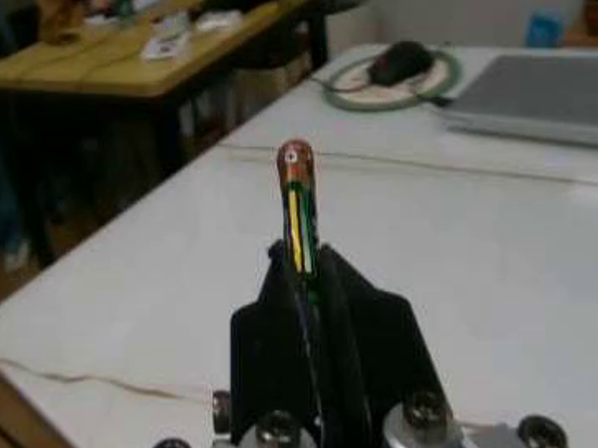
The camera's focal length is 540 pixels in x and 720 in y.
How far back from the lens is the surface at (481, 303)? Give it in millimetres. Answer: about 464 millimetres
Which is further into the scene, the surface at (526, 106) or the surface at (539, 205)? Answer: the surface at (526, 106)
Which has the lower depth value, the surface at (5, 331) or the surface at (147, 175)? Answer: the surface at (5, 331)
How far does the camera sit from the surface at (32, 55)? Give it in millimetres. Answer: about 1801 millimetres
is the camera less than 300 millimetres away from the surface at (50, 369)
Reply YES or NO. Answer: NO
